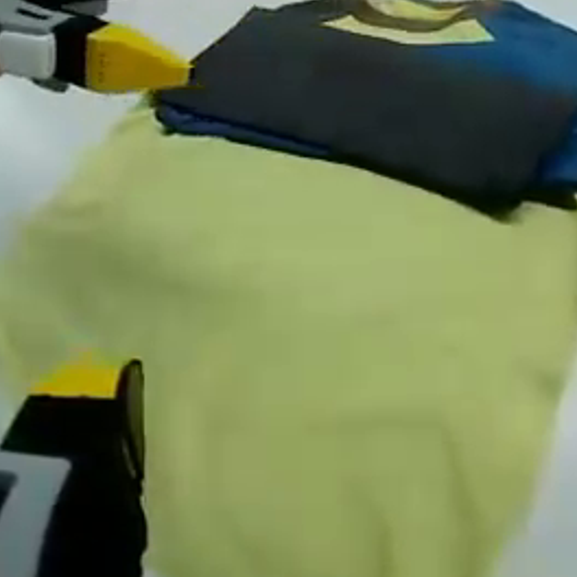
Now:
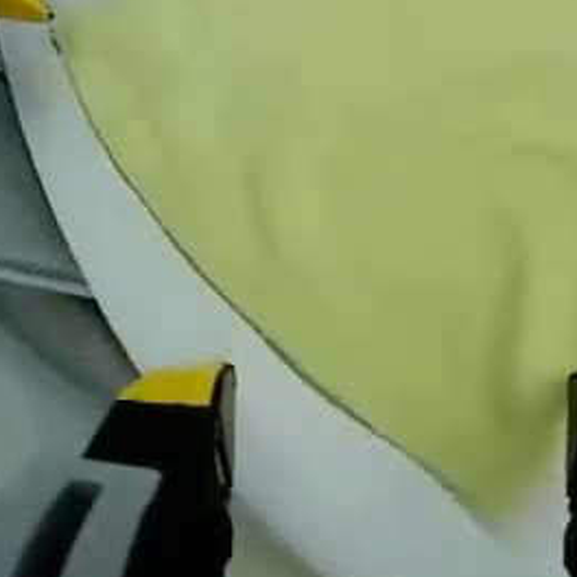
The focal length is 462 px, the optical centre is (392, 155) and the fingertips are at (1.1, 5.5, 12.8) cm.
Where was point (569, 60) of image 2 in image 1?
[411, 300]
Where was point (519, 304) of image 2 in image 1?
out of view
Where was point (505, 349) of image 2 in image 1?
out of view
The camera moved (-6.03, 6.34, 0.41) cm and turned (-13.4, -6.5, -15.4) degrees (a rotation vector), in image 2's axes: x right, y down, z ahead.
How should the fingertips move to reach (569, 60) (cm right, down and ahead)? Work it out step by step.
In image 1: (411, 300)
Lens distortion: too large to triangulate
Depth ≈ 19.4 cm
Right of the camera ≈ 7.9 cm
Down from the camera ≈ -4.3 cm
Offset = (right, down, depth) − fingertips = (7.9, -4.3, 19.4) − (1.1, 5.5, 12.8) = (6.8, -9.8, 6.6) cm
Is that point where the fingertips would close? no
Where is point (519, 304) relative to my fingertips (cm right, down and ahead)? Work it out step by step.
In image 1: out of view, so can't triangulate
Depth ≈ 13.6 cm
Right of the camera ≈ 4.0 cm
Down from the camera ≈ 4.7 cm
Offset = (right, down, depth) − fingertips = (4.0, 4.7, 13.6) − (1.1, 5.5, 12.8) = (2.9, -0.8, 0.8) cm
Is that point where the fingertips would close? maybe
